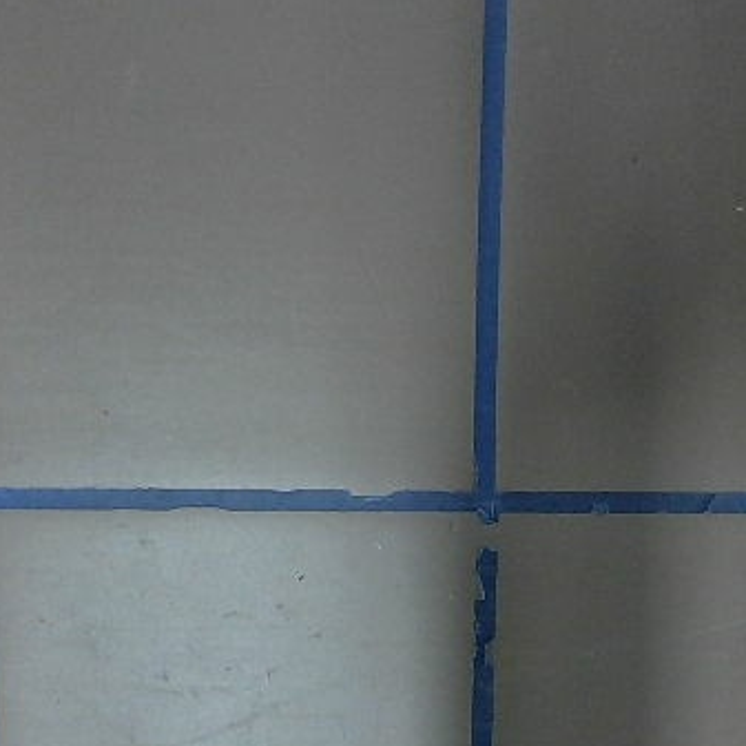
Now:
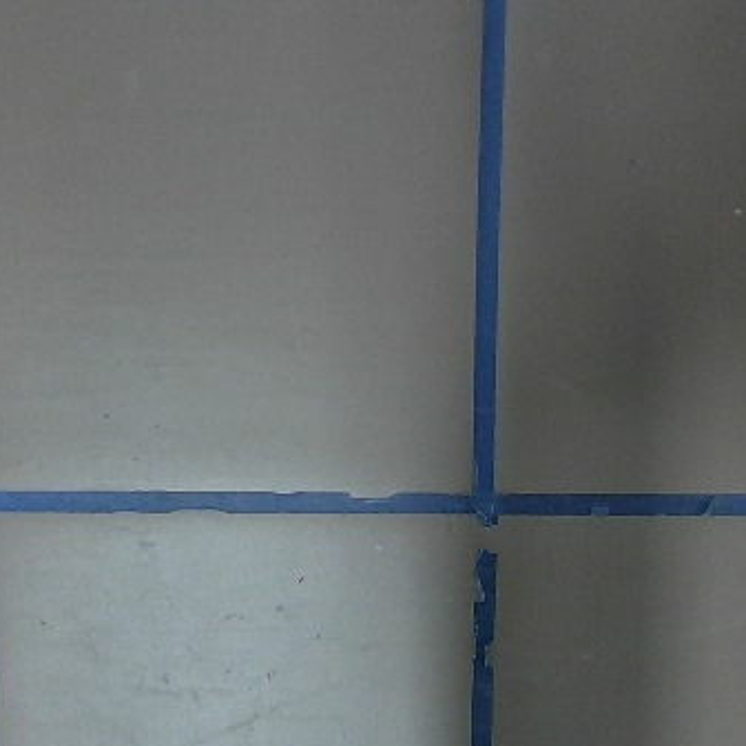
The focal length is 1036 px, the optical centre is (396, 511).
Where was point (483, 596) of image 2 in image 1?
[484, 594]
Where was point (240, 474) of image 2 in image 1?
[240, 472]
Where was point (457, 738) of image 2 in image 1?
[457, 736]
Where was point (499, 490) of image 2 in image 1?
[500, 488]
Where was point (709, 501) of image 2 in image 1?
[710, 499]
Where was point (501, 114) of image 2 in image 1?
[502, 110]
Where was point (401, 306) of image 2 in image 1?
[402, 304]
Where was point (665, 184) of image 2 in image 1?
[666, 182]
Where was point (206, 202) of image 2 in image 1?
[206, 199]
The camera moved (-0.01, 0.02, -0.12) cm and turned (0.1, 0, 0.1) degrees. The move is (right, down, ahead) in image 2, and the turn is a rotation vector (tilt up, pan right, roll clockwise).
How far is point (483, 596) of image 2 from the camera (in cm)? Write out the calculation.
Same point in image 1: (484, 594)
Lens distortion: small
With the camera's turn undone = (484, 594) rotated by (-0.1, 0, -0.1) degrees = (484, 596)
Disparity in x = 484 - 483 = 1 px, too small to triangulate
Depth ~ 47.1 cm
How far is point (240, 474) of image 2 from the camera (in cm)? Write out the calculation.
Same point in image 1: (240, 472)
Lens distortion: small
With the camera's turn undone = (240, 472) rotated by (-0.1, 0, -0.1) degrees = (240, 474)
Disparity in x = 240 - 240 = 0 px, too small to triangulate
Depth ~ 46.2 cm
